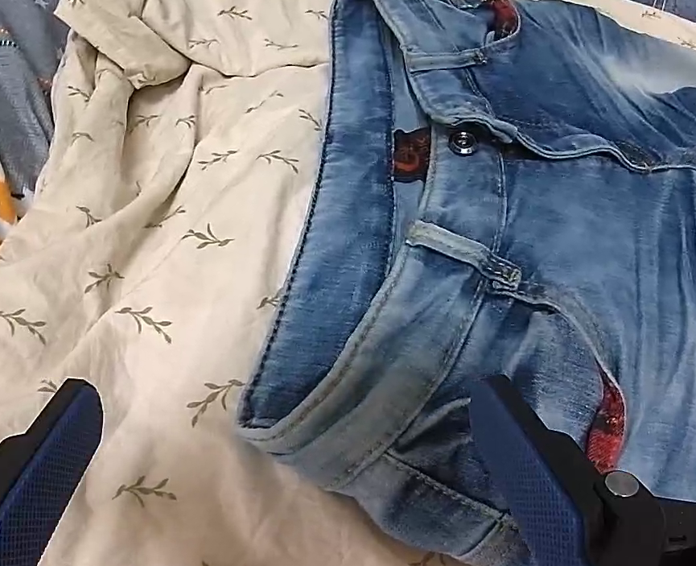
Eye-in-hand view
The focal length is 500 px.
The camera is separated from the point at [84, 183] by 216 mm.
The z-distance from the camera to the point at [424, 440] is 162 mm.
Of the point at [654, 432] and the point at [47, 14], the one nearer the lens is the point at [654, 432].
The distance between the camera and the point at [191, 543] comes out to 151 mm.
In this image, the depth of the point at [30, 391] is roughly 155 mm.
From the look of it, the point at [382, 304] is 179 mm from the camera.
